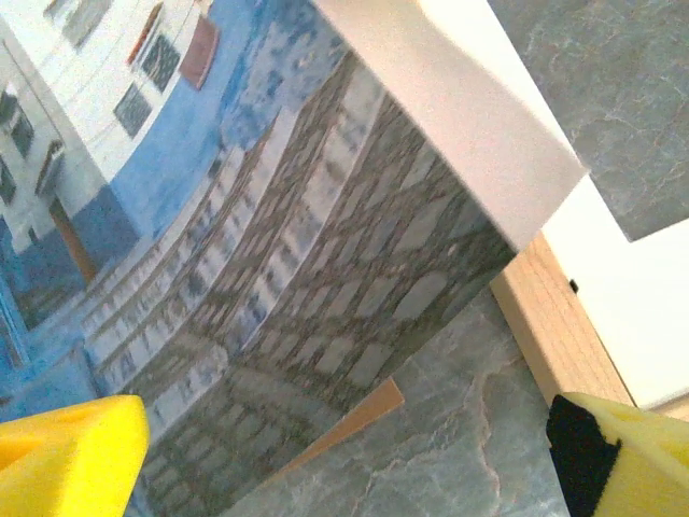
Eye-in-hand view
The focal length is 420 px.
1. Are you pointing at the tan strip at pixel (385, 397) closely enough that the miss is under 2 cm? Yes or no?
no
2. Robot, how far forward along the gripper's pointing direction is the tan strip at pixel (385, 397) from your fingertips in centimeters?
Looks like 5.4 cm.
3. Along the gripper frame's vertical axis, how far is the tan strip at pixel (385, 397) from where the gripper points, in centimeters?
Go 4.7 cm down.
